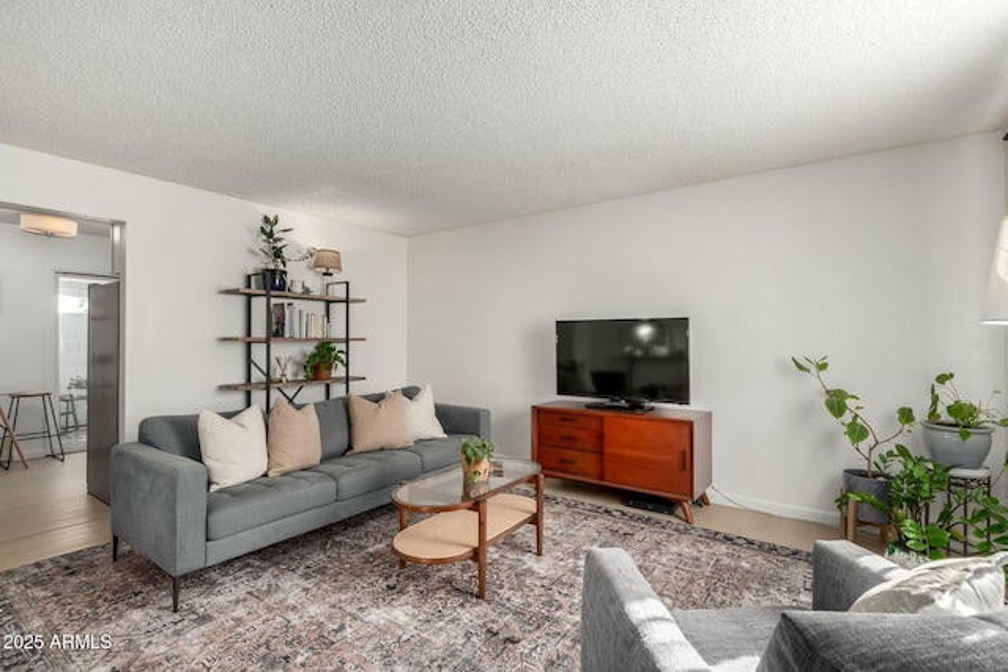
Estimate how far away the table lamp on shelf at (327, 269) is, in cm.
445.7
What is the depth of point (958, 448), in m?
2.660
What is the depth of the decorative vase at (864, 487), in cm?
295.5
